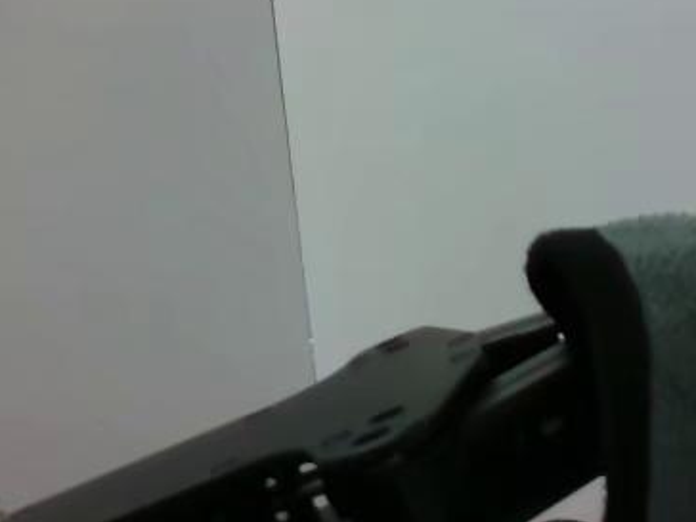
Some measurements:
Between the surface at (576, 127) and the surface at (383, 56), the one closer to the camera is the surface at (576, 127).
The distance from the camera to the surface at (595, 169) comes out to 660mm.
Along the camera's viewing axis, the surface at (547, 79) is 690mm out.
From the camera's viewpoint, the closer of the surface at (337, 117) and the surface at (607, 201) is the surface at (607, 201).
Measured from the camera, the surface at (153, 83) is 854mm away.
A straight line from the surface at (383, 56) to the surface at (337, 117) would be 68mm long.
